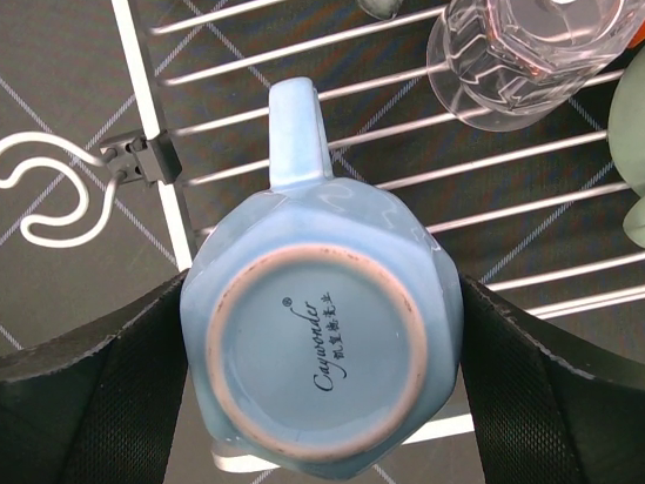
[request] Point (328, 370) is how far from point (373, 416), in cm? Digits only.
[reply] 1.4
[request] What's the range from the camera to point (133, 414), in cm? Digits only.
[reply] 10.0
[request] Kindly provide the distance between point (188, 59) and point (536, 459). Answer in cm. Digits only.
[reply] 24.5
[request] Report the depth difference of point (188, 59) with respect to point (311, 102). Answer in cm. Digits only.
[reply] 11.0
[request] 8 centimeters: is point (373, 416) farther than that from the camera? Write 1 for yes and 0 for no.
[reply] 1
